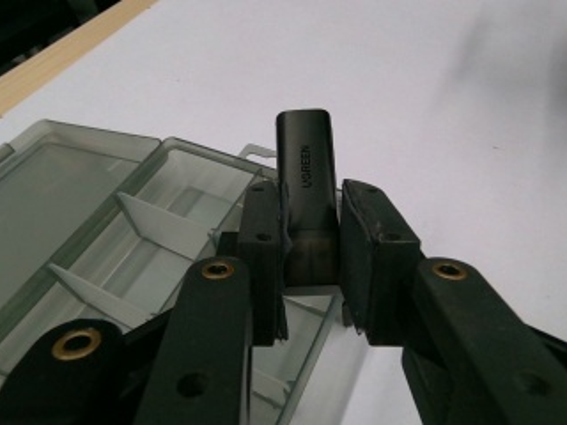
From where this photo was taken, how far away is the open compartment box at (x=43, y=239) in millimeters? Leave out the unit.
235
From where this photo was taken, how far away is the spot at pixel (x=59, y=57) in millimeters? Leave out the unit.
378
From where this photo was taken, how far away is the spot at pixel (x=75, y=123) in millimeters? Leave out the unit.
310
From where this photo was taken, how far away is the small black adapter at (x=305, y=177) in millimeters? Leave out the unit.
106
